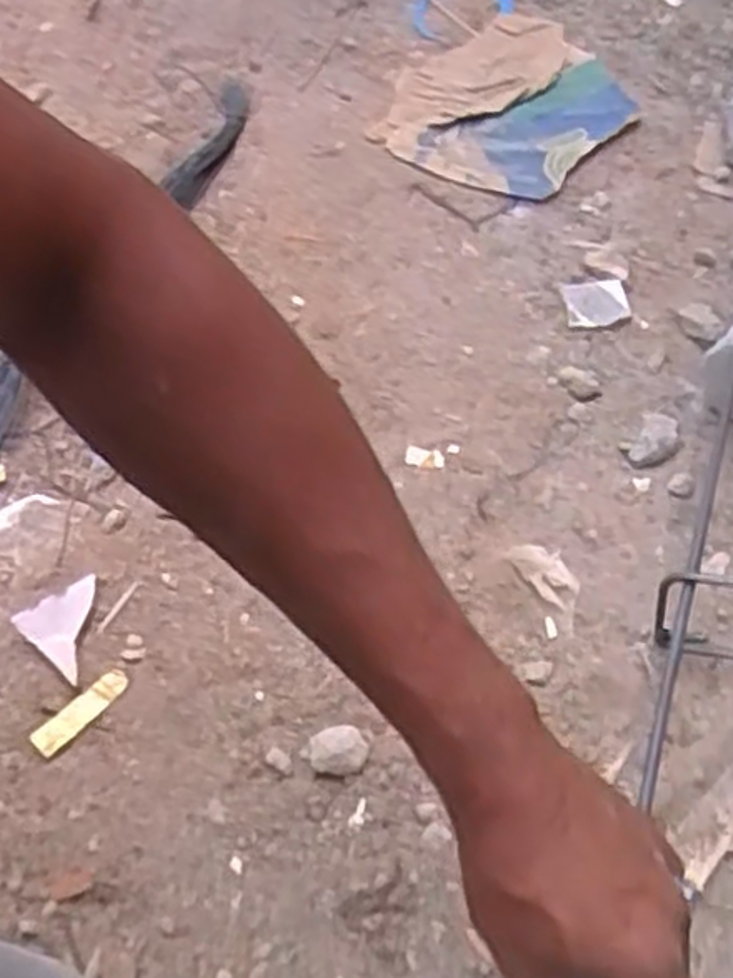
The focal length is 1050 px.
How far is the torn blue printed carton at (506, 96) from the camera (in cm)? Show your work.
Opposite edges: (405, 164), (559, 25)
Real size: about 17.3 cm
Apparent size = sqrt((559 - 405)^2 + (164 - 25)^2) = 207 px
Distance from the camera = focal length * real size / apparent size = 1050 * 17.3 / 207 = 87.8 cm
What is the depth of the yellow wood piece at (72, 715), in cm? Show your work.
Opposite edges: (35, 751), (126, 676)
Real size: about 6.5 cm
Apparent size = sqrt((126 - 35)^2 + (751 - 676)^2) = 118 px
Distance from the camera = focal length * real size / apparent size = 1050 * 6.5 / 118 = 57.8 cm
